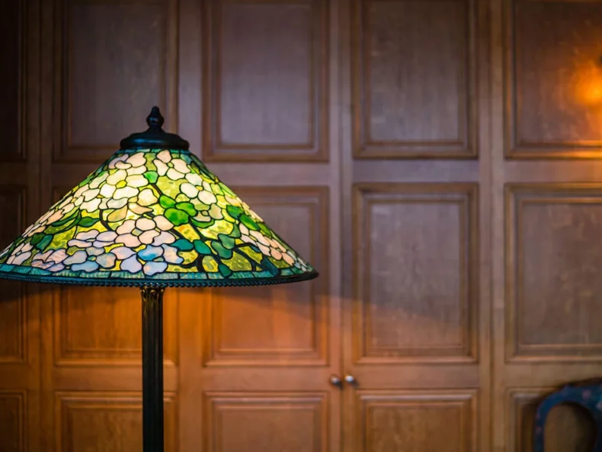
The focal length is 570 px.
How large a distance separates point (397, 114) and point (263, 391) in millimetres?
1072

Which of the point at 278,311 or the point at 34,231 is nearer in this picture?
the point at 34,231

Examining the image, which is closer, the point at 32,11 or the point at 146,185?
the point at 146,185

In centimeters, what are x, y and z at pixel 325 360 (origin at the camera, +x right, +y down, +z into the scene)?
(8, 47, 197)

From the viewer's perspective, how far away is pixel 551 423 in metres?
1.94

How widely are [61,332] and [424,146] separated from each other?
4.66 feet

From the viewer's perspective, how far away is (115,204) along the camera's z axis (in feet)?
3.24

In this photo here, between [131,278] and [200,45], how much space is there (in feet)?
4.33

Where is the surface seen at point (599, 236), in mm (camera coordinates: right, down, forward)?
(1050, 39, 1939)

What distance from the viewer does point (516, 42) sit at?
6.39 feet

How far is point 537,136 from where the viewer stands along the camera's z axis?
194cm

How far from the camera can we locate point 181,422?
1.98 metres

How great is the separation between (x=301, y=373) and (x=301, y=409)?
5.0 inches

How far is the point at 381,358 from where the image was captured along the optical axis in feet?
6.44

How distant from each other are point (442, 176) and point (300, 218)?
1.70ft

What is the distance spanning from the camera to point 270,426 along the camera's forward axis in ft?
6.48

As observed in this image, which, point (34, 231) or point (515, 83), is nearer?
point (34, 231)

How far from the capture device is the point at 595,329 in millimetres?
1936

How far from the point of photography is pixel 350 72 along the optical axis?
1959 mm

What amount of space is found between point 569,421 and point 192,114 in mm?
1694

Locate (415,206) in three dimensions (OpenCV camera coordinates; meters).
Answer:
(0.40, -0.07, 1.96)
